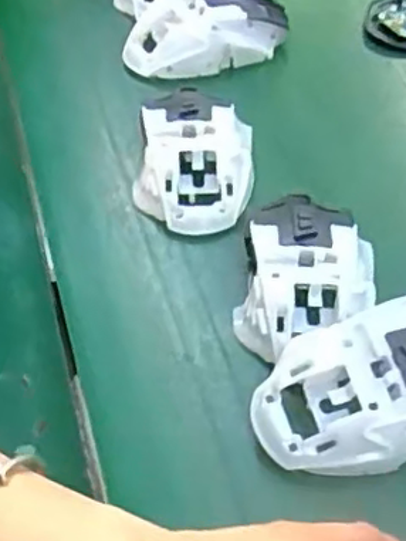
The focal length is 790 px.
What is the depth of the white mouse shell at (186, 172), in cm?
45.1
